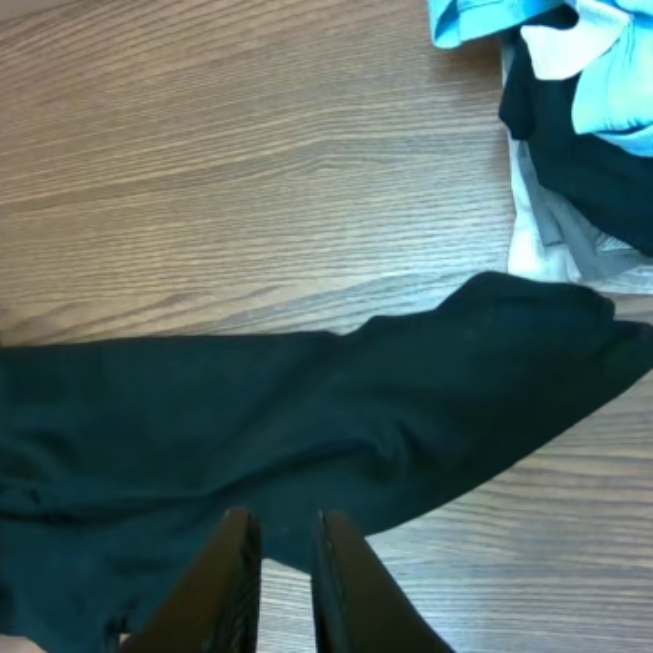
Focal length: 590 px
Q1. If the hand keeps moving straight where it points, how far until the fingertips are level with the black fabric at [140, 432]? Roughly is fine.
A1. Still 0.30 metres.

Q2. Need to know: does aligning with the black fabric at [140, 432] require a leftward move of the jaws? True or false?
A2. true

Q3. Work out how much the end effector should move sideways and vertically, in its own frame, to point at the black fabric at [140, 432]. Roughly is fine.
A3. Move the gripper 0.11 metres left and 0.19 metres down.

